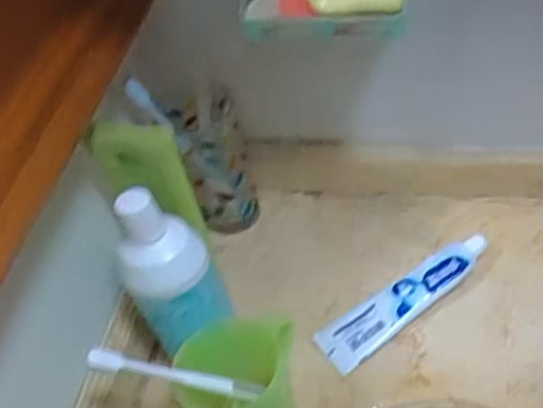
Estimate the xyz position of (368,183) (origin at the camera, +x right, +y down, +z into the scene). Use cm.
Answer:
(11.0, -2.3, 75.0)

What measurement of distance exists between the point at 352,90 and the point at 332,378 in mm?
272

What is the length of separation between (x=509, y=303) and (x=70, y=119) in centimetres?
41.0

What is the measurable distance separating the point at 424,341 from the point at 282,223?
214 mm

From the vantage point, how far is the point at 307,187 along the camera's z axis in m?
0.771

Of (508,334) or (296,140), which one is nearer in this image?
(508,334)

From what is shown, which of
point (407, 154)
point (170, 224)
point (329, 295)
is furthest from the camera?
point (407, 154)

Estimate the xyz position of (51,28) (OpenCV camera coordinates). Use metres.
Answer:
(-0.140, -0.112, 0.499)

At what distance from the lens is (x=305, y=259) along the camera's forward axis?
0.691m

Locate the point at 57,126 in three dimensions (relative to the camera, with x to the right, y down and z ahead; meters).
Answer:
(-0.140, -0.049, 0.501)

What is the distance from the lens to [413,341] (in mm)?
606

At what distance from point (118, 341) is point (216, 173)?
7.38 inches

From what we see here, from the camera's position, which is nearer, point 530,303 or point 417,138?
point 530,303

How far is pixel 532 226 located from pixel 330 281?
0.757 feet

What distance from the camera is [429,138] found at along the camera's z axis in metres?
0.701

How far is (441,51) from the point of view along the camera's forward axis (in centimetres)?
56.5

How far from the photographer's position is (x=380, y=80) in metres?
0.623

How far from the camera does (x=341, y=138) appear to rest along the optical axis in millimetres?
726

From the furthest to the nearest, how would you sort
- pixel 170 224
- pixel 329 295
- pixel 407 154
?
pixel 407 154
pixel 329 295
pixel 170 224

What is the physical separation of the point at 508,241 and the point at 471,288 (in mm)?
83

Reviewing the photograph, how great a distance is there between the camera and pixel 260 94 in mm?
691

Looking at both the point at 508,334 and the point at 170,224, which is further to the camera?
the point at 508,334

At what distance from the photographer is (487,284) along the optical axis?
25.00 inches
